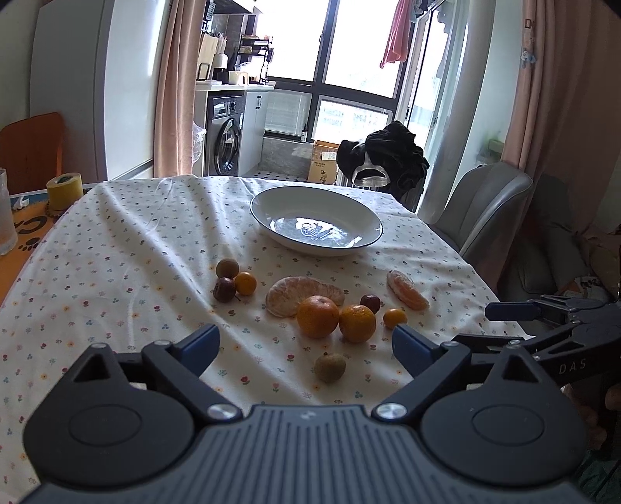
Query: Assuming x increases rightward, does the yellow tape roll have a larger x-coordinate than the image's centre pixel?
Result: no
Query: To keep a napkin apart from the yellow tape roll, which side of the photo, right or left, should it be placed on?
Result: right
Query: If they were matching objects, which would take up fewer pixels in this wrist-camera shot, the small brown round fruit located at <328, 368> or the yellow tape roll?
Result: the yellow tape roll
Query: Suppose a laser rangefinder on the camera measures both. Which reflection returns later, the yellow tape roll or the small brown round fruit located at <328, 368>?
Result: the yellow tape roll
